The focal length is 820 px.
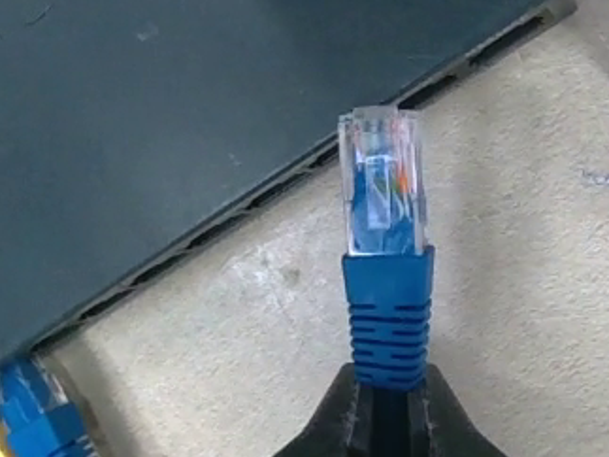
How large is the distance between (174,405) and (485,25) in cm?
10.3

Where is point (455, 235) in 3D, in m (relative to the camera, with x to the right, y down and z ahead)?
(0.028, 0.001, 0.148)

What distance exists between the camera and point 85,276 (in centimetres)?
15.1

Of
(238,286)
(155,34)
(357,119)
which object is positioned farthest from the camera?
(238,286)

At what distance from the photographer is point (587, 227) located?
138mm

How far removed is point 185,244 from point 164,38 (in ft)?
0.11

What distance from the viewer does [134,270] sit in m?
0.15

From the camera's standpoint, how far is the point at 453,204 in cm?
14.8

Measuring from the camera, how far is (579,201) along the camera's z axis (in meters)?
0.14

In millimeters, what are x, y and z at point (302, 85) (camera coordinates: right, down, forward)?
(0, -22, 131)

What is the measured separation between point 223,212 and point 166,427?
0.202 ft

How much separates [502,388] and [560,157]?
0.04 meters

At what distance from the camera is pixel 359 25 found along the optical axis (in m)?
0.13

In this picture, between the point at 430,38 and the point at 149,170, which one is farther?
the point at 149,170

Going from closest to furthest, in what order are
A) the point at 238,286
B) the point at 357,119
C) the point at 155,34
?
1. the point at 357,119
2. the point at 155,34
3. the point at 238,286

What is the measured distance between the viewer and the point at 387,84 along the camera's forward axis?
12.5 cm

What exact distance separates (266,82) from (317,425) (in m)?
0.06

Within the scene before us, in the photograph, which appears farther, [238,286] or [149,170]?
[238,286]

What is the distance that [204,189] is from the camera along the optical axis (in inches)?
5.49

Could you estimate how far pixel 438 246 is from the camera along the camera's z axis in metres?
0.15

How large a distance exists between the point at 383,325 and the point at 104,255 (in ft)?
0.18

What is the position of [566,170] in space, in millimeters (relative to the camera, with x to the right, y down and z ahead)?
(46, -10, 139)
